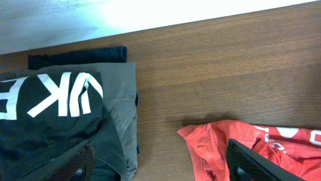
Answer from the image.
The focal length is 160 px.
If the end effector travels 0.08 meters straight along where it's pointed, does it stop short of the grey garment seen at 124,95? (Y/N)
Y
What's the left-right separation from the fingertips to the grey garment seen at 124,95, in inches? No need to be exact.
left by 3
